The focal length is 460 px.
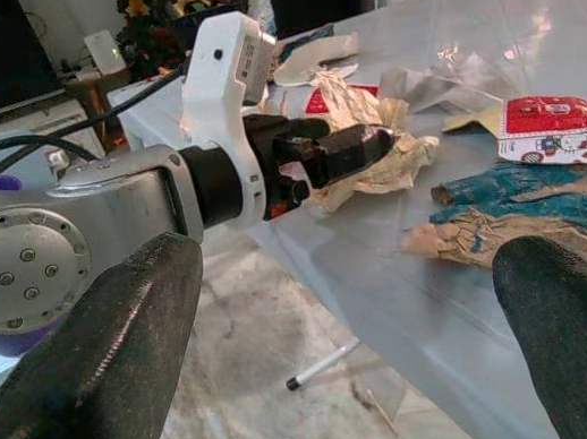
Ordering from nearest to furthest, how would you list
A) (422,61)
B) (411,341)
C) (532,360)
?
(532,360)
(411,341)
(422,61)

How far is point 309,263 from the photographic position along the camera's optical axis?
315 millimetres

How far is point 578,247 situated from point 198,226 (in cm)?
20.5

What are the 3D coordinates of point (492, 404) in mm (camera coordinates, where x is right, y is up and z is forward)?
(92, -86, 208)

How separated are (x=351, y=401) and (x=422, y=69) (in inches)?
30.85

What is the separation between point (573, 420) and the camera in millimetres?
72

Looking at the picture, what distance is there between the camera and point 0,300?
0.602ft

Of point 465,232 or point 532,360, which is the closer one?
point 532,360

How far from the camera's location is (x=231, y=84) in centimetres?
24.1

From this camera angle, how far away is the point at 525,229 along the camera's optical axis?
256mm

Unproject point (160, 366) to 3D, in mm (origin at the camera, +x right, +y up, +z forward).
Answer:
(-21, -24, 74)

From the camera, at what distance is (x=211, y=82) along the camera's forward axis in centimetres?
24.7

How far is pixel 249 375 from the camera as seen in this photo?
119.2cm

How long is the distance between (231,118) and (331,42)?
0.480m

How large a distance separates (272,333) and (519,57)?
3.130 feet

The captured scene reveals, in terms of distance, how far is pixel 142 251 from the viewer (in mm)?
86

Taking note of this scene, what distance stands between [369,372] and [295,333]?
0.247m

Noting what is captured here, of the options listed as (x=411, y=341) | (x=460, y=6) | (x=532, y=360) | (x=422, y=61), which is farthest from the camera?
(x=460, y=6)

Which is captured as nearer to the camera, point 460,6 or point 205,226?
point 205,226

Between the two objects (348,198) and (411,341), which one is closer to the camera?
(411,341)

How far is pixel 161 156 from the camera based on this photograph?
0.232 metres

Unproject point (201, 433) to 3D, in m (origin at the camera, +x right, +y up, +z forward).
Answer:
(-0.219, -0.509, 1.094)

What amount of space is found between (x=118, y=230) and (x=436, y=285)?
0.182 meters
